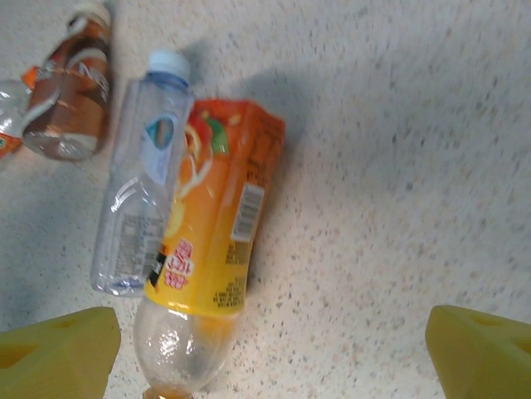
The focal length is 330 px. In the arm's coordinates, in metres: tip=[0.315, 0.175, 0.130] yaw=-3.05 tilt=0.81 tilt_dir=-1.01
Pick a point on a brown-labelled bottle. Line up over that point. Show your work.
Brown-labelled bottle: at (74, 82)
Going straight down, the gripper lands at: (353, 301)
Error right in the image ≈ -0.216 m
Error up in the image ≈ 0.181 m
Image right, in the arm's axes = (cos(yaw), sin(yaw)) = (cos(-3.05), sin(-3.05)) = (-0.996, -0.091)
Image up, in the arm's axes = (-sin(yaw), cos(yaw)) = (0.091, -0.996)
Move = error right × image right + error up × image up = -0.216 × (-0.996, -0.091) + 0.181 × (0.091, -0.996) = (0.232, -0.161) m
New position = tip + move = (0.315, 0.175) + (0.232, -0.161) = (0.547, 0.014) m
Length of the move = √(0.232² + (-0.161)²) = 0.282 m
Already lined up (within 0.02 m)? 0.282 ≥ 0.02, so no
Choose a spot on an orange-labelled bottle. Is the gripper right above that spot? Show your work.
Orange-labelled bottle: at (217, 225)
Going straight down, the gripper lands at: (353, 301)
Error right in the image ≈ -0.061 m
Error up in the image ≈ 0.043 m
Image right, in the arm's axes = (cos(yaw), sin(yaw)) = (cos(-3.05), sin(-3.05)) = (-0.996, -0.091)
Image up, in the arm's axes = (-sin(yaw), cos(yaw)) = (0.091, -0.996)
Move = error right × image right + error up × image up = -0.061 × (-0.996, -0.091) + 0.043 × (0.091, -0.996) = (0.065, -0.037) m
New position = tip + move = (0.315, 0.175) + (0.065, -0.037) = (0.380, 0.138) m
Length of the move = √(0.065² + (-0.037)²) = 0.075 m
Lined up (within 0.02 m)? 0.075 ≥ 0.02, so no
